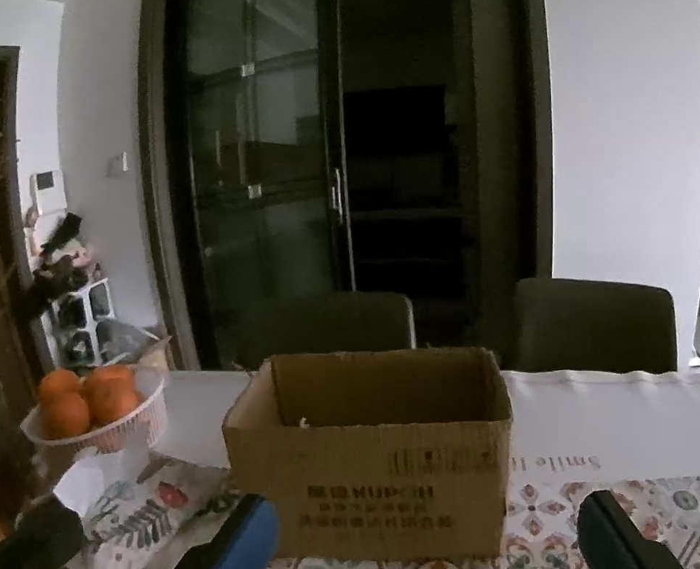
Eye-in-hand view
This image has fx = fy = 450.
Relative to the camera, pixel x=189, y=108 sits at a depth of 173cm.
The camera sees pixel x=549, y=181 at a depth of 135cm.
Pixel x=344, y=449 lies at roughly 32cm from the camera.
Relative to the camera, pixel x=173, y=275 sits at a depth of 184cm.
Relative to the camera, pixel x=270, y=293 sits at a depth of 184cm.
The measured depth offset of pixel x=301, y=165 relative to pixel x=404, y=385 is 122cm.
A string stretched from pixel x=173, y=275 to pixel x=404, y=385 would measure 161cm.
